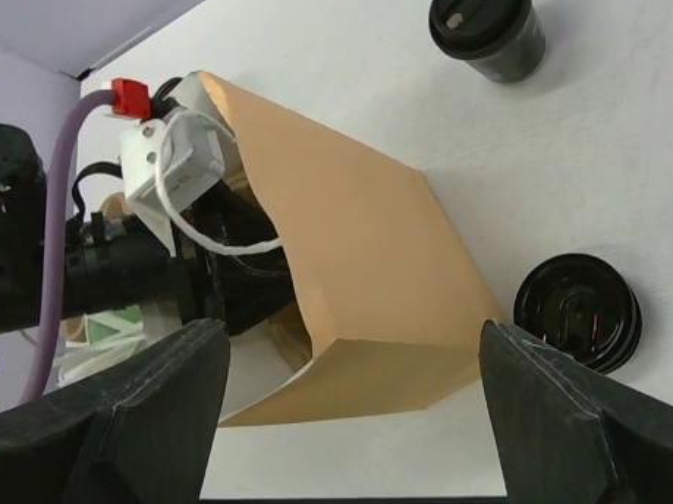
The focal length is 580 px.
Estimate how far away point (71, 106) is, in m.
1.069
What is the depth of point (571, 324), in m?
0.430
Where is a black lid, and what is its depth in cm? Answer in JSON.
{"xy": [574, 302], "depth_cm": 43.0}
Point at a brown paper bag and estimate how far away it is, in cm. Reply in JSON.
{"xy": [395, 301], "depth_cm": 35.3}
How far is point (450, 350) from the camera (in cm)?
39.0
